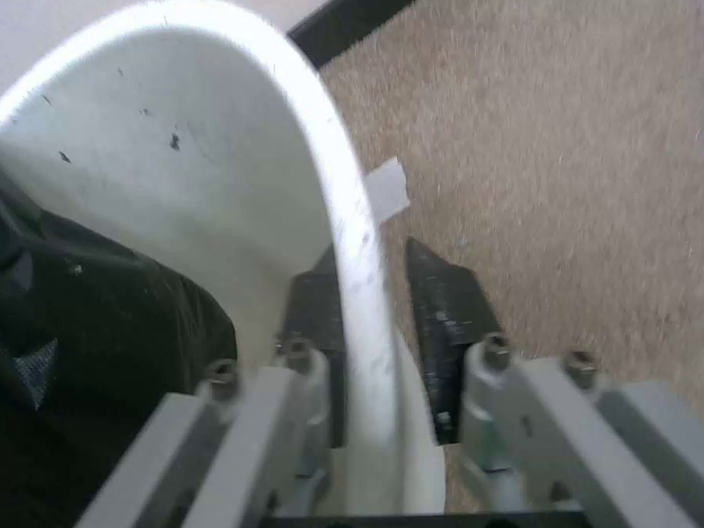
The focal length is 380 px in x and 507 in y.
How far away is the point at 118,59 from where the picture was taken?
15.8 centimetres

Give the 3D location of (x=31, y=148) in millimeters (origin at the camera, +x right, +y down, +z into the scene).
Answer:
(-154, -41, 175)

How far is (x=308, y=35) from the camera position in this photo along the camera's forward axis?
1.366ft

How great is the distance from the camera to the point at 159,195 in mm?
202

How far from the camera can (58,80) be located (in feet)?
0.53

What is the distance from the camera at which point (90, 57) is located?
0.16 meters

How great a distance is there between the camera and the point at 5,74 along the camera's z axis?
0.39 m

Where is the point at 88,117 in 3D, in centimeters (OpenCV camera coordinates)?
(-12.5, -5.2, 17.3)

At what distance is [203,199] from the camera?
20.4cm

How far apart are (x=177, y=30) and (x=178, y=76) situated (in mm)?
18

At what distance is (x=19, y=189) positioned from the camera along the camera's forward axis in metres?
0.17

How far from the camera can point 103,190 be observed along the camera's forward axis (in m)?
0.20

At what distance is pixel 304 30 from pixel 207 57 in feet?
0.96

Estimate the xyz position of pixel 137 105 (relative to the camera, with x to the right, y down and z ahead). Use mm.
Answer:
(-100, -56, 172)

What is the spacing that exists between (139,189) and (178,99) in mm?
54

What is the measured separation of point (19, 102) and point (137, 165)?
0.162 feet
